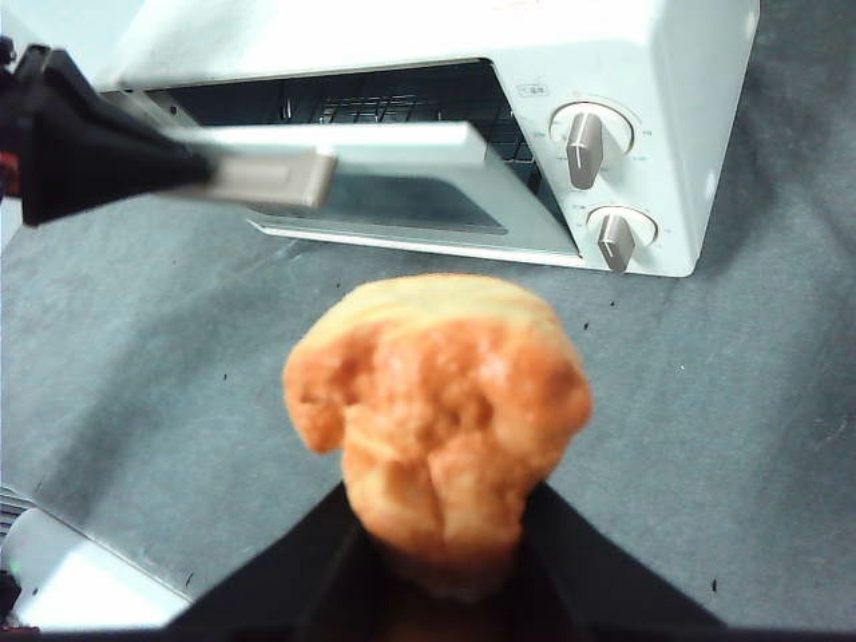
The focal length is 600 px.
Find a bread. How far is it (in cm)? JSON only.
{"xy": [447, 384], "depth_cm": 8.0}
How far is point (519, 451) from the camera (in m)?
0.082
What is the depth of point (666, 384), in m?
0.356
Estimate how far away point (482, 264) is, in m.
0.452
